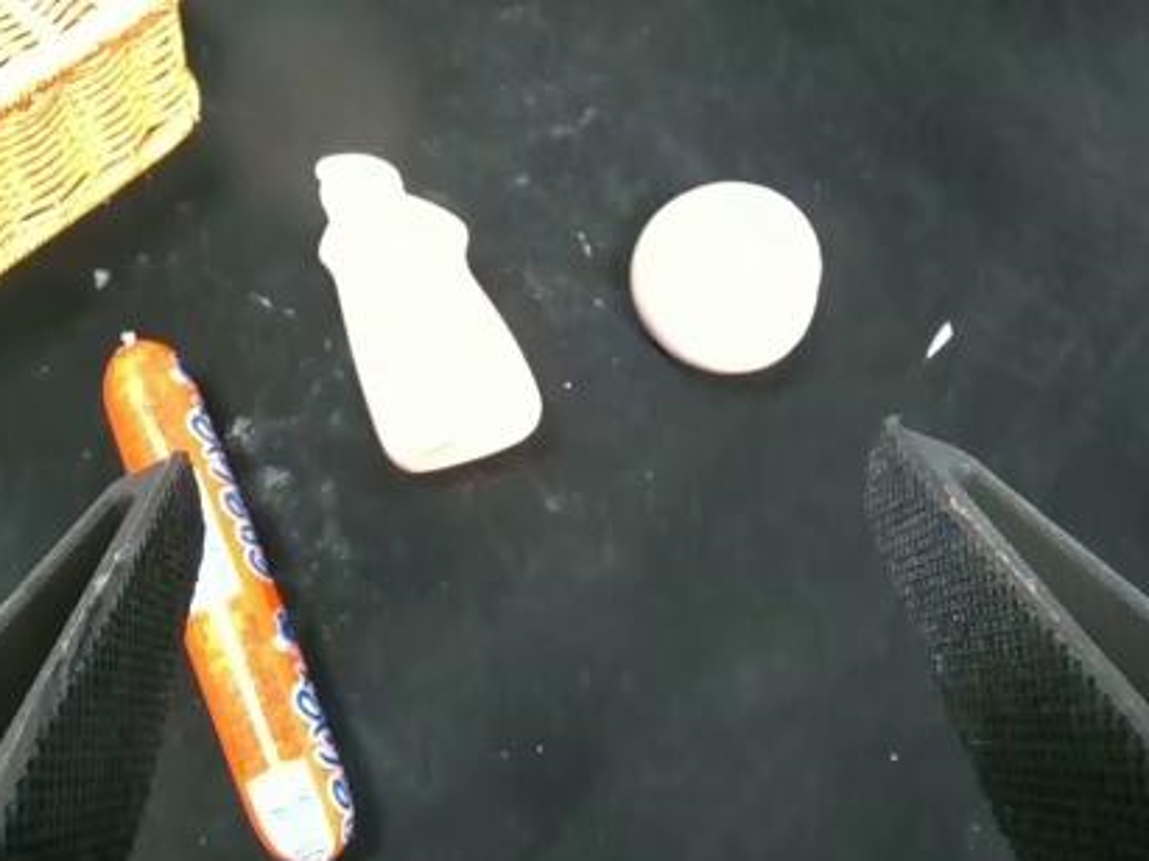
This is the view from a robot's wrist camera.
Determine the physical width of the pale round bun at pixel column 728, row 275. 6.6 cm
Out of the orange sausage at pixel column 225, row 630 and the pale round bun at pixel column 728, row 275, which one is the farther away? the pale round bun
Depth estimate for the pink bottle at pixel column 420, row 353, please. 29.2 cm
